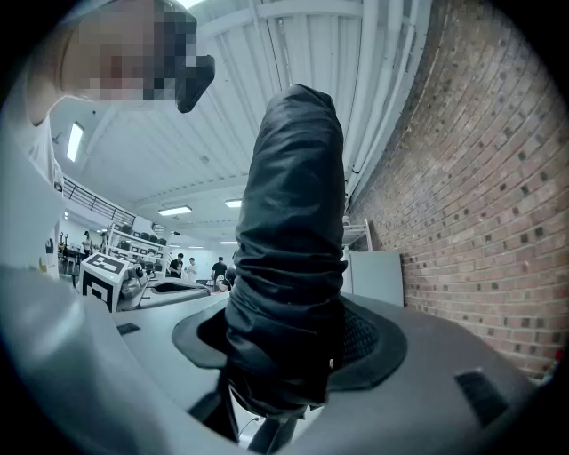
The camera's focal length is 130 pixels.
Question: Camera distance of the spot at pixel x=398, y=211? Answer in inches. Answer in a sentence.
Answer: From the lens, the spot at pixel x=398, y=211 is about 41.7in away.

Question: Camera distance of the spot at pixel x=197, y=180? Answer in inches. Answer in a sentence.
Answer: From the lens, the spot at pixel x=197, y=180 is about 86.6in away.

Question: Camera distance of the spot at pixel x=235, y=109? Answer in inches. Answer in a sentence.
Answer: From the lens, the spot at pixel x=235, y=109 is about 44.6in away.

